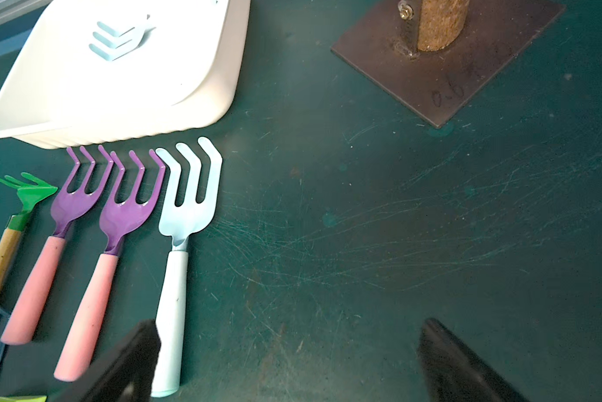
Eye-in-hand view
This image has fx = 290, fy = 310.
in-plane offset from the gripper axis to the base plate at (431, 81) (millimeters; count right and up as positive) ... [137, 42]
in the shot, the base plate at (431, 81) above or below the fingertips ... above
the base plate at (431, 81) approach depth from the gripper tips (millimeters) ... 217
